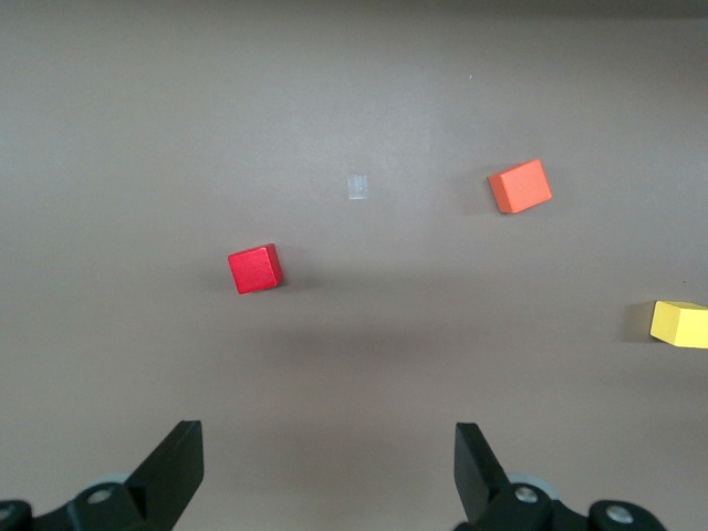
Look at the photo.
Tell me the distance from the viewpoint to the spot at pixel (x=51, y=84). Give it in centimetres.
roughly 52.4 cm
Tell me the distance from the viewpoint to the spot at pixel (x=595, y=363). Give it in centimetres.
roughly 58.9 cm
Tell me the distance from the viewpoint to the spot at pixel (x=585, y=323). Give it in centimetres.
roughly 58.0 cm
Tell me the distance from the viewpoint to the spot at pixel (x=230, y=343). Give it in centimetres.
roughly 57.9 cm
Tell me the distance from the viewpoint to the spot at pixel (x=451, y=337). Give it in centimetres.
roughly 58.1 cm
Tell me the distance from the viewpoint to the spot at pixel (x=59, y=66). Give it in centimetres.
roughly 52.1 cm
